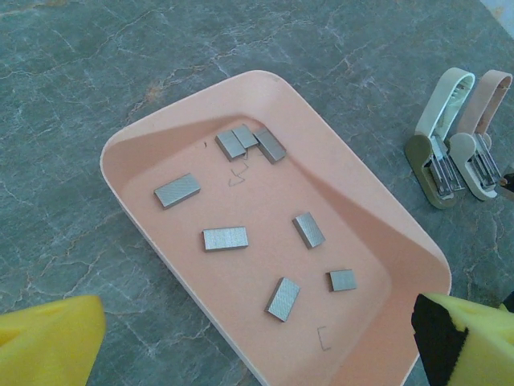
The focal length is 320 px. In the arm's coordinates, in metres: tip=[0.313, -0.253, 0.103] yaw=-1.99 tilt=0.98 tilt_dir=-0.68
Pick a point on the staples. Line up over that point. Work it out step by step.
Staples: at (226, 238)
Where the gripper would land: (197, 331)
Offset right in the image ≈ 0.011 m
Offset up in the image ≈ 0.051 m
Image right, in the arm's axes = (cos(yaw), sin(yaw)) = (cos(-1.99), sin(-1.99)) = (-0.407, -0.913)
Image up, in the arm's axes = (-sin(yaw), cos(yaw)) = (0.913, -0.407)
Move = offset right × image right + offset up × image up = 0.011 × (-0.407, -0.913) + 0.051 × (0.913, -0.407) = (0.042, -0.031) m
New position = tip + move = (0.313, -0.253) + (0.042, -0.031) = (0.355, -0.284) m
Distance to move = √(0.042² + (-0.031)²) = 0.052 m
Lined up to begin with (within 0.02 m)? 0.052 ≥ 0.02, so no
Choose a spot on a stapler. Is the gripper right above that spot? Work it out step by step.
Stapler: at (454, 145)
Where the gripper would land: (197, 331)
Offset right in the image ≈ 0.227 m
Offset up in the image ≈ 0.165 m
Image right, in the arm's axes = (cos(yaw), sin(yaw)) = (cos(-1.99), sin(-1.99)) = (-0.407, -0.913)
Image up, in the arm's axes = (-sin(yaw), cos(yaw)) = (0.913, -0.407)
Move = offset right × image right + offset up × image up = 0.227 × (-0.407, -0.913) + 0.165 × (0.913, -0.407) = (0.058, -0.274) m
New position = tip + move = (0.313, -0.253) + (0.058, -0.274) = (0.371, -0.527) m
Distance to move = √(0.058² + (-0.274)²) = 0.280 m
Lined up (within 0.02 m)? 0.280 ≥ 0.02, so no
